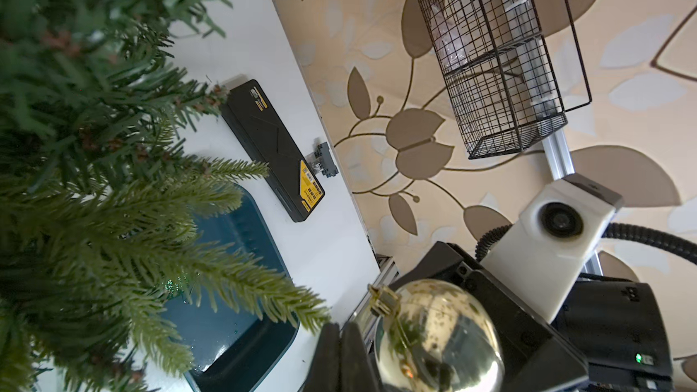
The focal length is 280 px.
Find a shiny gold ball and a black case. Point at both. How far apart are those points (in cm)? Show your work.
Shiny gold ball: pixel (437, 344), depth: about 12.1 cm
Black case: pixel (249, 114), depth: about 47.5 cm
Offset across the image: about 26.4 cm
Depth offset = 47.5 - 12.1 = 35.4 cm
Total distance = sqrt(offset across the image^2 + depth offset^2) = sqrt(26.4^2 + 35.4^2) = 44.2 cm
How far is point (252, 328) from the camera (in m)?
0.426
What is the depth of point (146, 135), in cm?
12.1
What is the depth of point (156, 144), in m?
0.124
